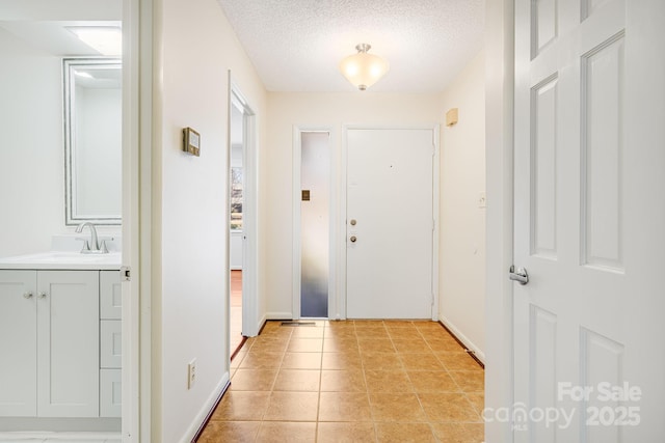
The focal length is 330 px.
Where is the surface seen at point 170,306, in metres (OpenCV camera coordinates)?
(-0.70, 0.37, 1.41)

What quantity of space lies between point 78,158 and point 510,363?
2636 millimetres

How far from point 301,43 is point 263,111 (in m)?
0.97

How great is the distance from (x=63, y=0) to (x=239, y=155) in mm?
5084

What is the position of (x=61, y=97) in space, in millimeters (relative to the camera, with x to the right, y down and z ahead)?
(-1692, -780, 2043)

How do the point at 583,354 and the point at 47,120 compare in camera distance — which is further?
the point at 47,120

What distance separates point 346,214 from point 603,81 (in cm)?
266

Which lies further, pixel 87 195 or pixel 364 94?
pixel 364 94

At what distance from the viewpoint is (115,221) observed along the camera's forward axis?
6.86 feet

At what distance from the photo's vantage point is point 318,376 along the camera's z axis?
2273 millimetres

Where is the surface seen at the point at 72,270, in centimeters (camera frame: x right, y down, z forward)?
(-125, 23, 157)

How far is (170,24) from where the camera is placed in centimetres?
139

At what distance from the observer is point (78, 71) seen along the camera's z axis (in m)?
2.05

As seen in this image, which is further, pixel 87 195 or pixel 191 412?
pixel 87 195

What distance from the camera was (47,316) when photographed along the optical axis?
157 centimetres

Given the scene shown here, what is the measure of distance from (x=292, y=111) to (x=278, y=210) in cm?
105

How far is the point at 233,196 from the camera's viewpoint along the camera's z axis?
21.4ft

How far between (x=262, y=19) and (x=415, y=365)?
2667 millimetres

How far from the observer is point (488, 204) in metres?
1.43

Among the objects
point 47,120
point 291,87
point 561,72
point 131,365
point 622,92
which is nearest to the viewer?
point 622,92

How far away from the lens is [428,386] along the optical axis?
214 centimetres

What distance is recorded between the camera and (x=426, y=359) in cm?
255

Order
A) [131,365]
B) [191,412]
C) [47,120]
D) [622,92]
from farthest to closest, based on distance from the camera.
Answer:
1. [47,120]
2. [191,412]
3. [131,365]
4. [622,92]
